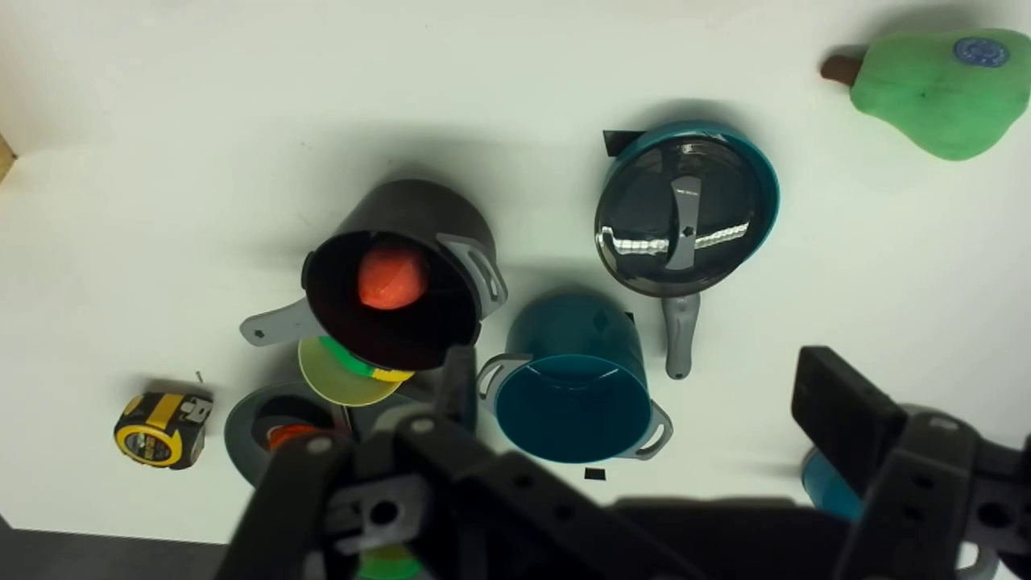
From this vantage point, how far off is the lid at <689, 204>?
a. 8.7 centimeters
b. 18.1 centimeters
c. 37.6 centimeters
c.
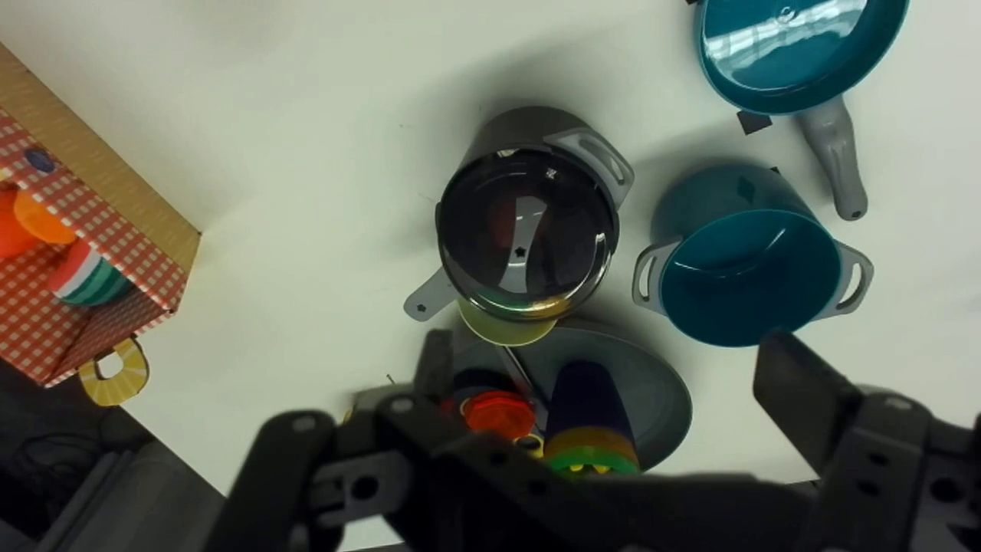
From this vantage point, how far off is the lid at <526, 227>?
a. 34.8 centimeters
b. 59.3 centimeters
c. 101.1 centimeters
a.
